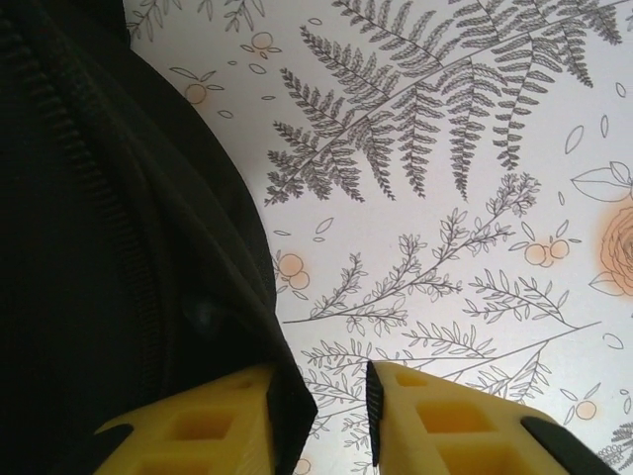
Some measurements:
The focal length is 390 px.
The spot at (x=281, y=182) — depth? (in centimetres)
The camera is 16.0 centimetres from the spot at (x=281, y=182).
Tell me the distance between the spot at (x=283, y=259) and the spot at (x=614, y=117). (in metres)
Looks like 0.150 metres.
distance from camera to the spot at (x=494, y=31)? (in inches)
About 6.0 inches.
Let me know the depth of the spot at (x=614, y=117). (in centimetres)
15.8 centimetres.
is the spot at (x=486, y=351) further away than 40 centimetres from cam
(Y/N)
N
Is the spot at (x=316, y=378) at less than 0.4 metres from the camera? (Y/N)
Y
